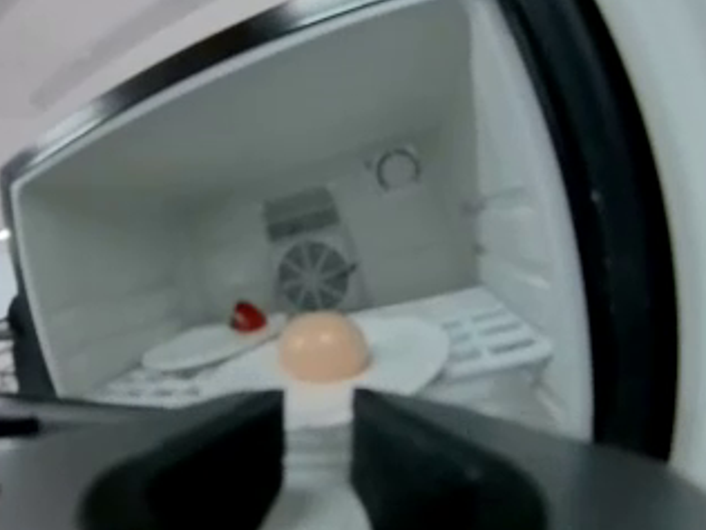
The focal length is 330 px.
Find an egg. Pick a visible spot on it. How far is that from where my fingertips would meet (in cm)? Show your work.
Where the fingertips would meet: at (292, 388), depth ≈ 10.7 cm
Egg: at (322, 349), depth ≈ 17.5 cm
Ahead = object depth − fingertip depth = 17.5 − 10.7 = 6.8 cm
Right of the fingertips ≈ 1.2 cm
Down from the fingertips ≈ 1.2 cm
Straight-line distance = √(ahead² + right² + down²) = √(6.8² + 1.2² + 1.2²) = 7.0 cm
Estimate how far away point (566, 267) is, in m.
0.135
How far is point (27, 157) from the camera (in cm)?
22.0
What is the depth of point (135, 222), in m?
0.357
